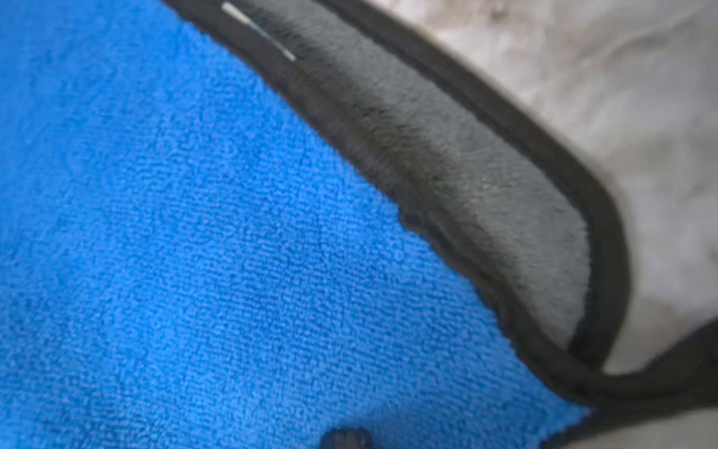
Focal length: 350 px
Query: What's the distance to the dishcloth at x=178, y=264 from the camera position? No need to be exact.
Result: approximately 9cm
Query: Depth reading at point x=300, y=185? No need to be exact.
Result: approximately 9cm
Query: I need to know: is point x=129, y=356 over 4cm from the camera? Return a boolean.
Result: true
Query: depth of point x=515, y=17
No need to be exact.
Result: approximately 9cm
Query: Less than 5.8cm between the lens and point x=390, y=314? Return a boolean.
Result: false
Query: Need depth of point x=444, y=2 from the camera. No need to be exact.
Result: approximately 10cm
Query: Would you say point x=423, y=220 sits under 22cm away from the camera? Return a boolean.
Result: true
